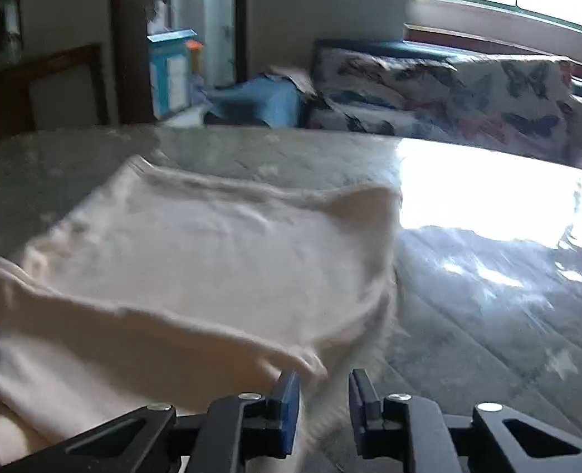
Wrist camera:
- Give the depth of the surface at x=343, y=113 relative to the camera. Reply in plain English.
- In camera coordinates, the surface at x=343, y=113 has a depth of 1.586 metres.
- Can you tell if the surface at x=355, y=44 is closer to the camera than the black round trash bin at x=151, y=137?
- I can't find the black round trash bin in this picture.
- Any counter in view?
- Yep
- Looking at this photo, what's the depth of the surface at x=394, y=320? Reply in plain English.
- Seen from the camera, the surface at x=394, y=320 lies at a depth of 0.232 metres.
